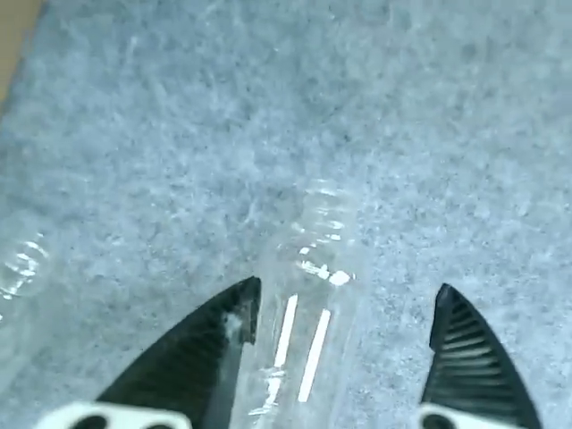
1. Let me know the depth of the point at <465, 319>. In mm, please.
104 millimeters
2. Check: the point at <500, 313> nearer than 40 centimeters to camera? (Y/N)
Y
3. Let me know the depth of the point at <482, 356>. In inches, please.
3.6 inches
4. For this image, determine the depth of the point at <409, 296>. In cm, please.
17.0 centimeters
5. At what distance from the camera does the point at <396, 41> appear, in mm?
142 millimeters
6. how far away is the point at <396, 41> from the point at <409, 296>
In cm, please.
10.0 centimeters
